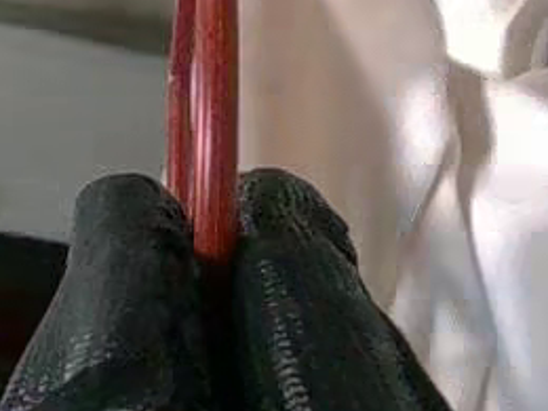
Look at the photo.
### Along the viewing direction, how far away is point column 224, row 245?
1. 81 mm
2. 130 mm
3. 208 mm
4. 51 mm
1. 81 mm

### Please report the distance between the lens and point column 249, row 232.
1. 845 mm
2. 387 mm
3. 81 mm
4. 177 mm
3. 81 mm

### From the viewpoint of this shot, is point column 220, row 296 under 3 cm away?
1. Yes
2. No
2. No

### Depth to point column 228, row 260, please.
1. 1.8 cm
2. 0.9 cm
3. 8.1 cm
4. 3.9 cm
3. 8.1 cm

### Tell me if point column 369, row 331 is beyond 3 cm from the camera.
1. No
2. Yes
2. Yes

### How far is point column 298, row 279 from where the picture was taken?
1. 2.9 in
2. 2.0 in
1. 2.9 in

